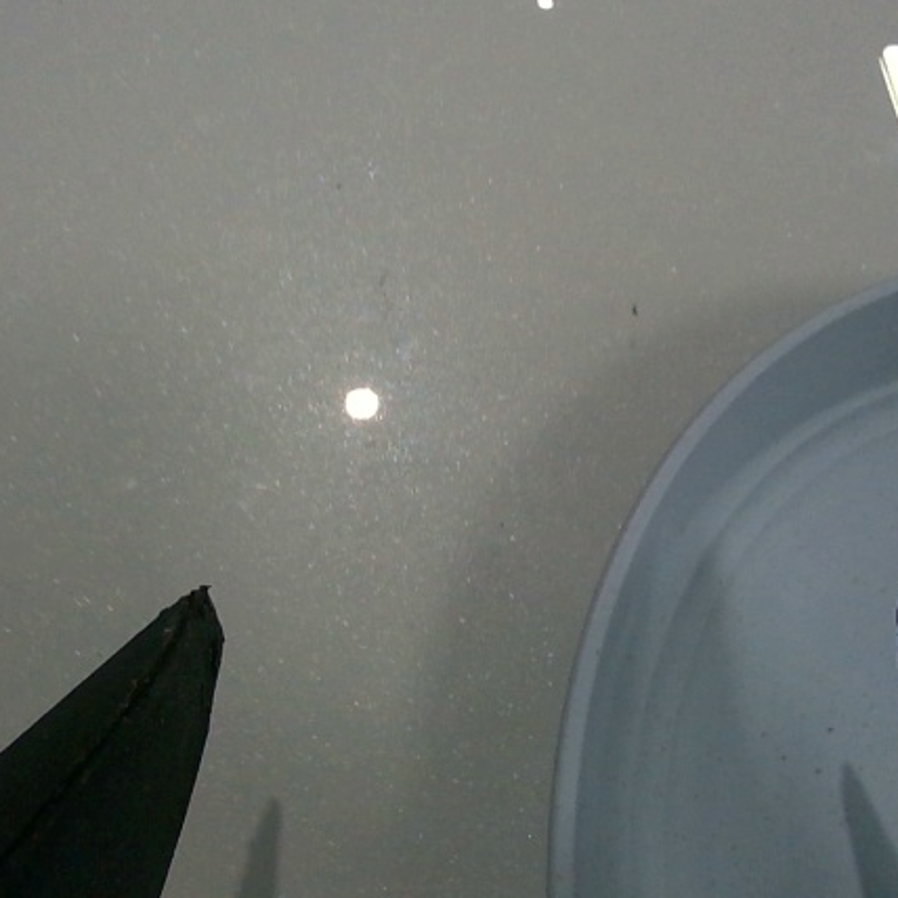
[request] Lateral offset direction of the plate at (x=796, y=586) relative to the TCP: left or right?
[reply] right
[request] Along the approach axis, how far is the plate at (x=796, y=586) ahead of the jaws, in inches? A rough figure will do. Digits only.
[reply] 1
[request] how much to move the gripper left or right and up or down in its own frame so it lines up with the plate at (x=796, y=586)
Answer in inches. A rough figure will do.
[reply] 2 to the right, 1 down
